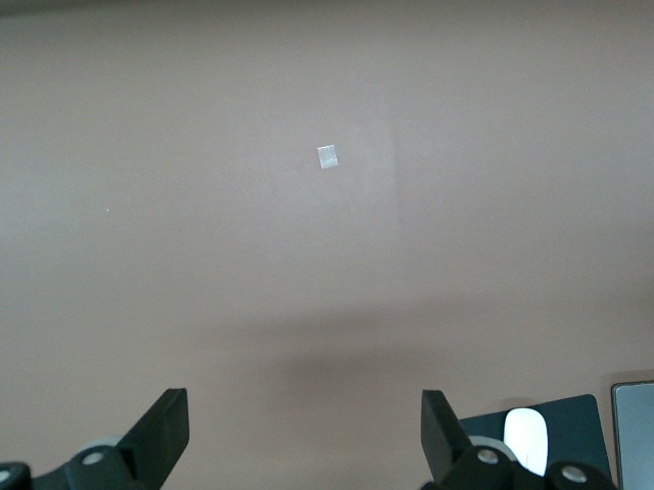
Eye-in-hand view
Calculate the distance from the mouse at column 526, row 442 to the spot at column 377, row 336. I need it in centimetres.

25.6 centimetres.

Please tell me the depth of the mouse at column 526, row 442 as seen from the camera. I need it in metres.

0.550 metres.

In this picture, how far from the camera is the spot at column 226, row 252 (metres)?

0.565 metres.

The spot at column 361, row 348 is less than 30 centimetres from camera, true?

No.

